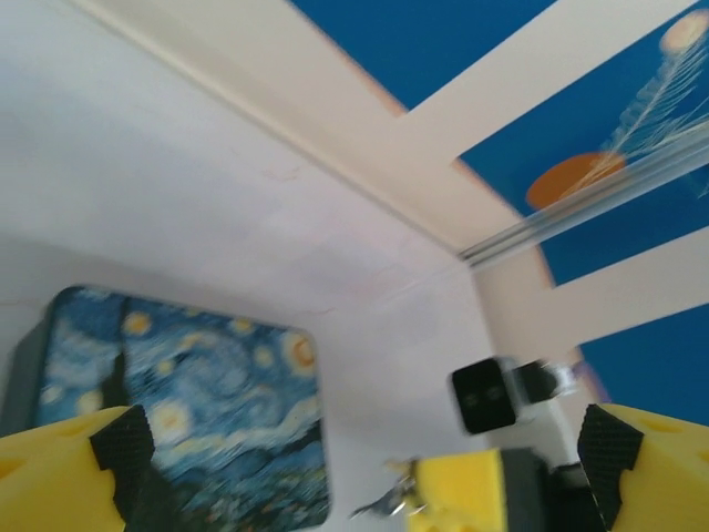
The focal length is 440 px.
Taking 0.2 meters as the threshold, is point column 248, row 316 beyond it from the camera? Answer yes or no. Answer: yes
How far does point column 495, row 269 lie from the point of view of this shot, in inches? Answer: It's roughly 35.0 inches from the lens.
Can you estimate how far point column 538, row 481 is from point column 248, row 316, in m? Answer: approx 0.270 meters
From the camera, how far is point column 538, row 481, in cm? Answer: Depth: 20.8 centimeters.
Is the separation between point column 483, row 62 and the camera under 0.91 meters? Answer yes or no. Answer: yes
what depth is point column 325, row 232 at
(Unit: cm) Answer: Somewhere near 54.8 centimeters.
